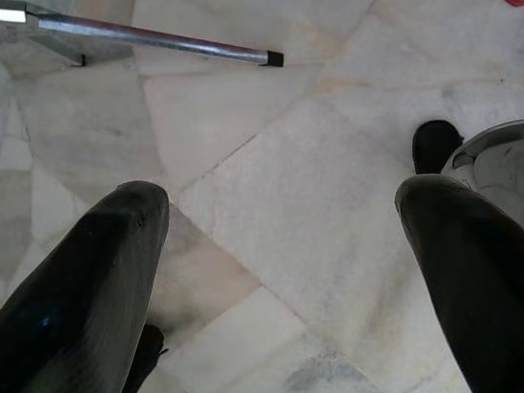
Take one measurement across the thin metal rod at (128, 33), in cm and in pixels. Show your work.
Actual span ≈ 32.1 cm
Opposite edges: (38, 19), (268, 57)
Span in pixels = √((268 − 38)² + (57 − 19)²) = 233 px
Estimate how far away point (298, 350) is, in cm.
69.1
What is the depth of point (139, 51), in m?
0.70
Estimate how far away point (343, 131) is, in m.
0.63
